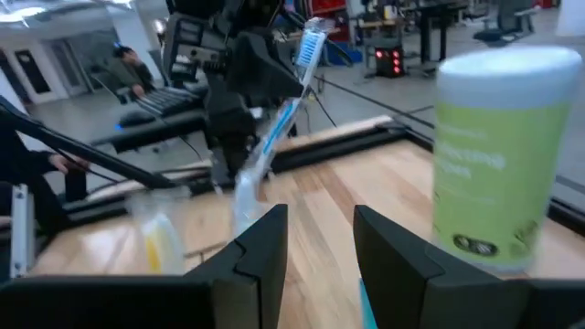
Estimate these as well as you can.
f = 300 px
Q: Determine whether the surface at 441,265 or the surface at 387,20 is closer to the camera.
(A) the surface at 441,265
(B) the surface at 387,20
A: (A)
Q: the depth at the surface at 51,64?
(A) 14.2 ft
(B) 22.8 ft
(C) 36.7 ft
A: (A)
Q: Identify whichever of the surface at 60,70 and the surface at 522,305 lies farther from the camera.
(A) the surface at 60,70
(B) the surface at 522,305
A: (A)
Q: what depth is the surface at 265,291 at
(A) 0.2 ft
(B) 0.1 ft
A: (A)
Q: please estimate depth for the surface at 416,103
(A) 11.6 ft
(B) 6.6 ft
A: (A)
Q: how far is it the surface at 416,103 to the surface at 441,265
(A) 23.4 ft
(B) 12.6 ft
A: (B)
Q: Determine the distance from the surface at 60,70 to the surface at 522,305.
(A) 11.1 ft
(B) 19.0 ft
A: (B)
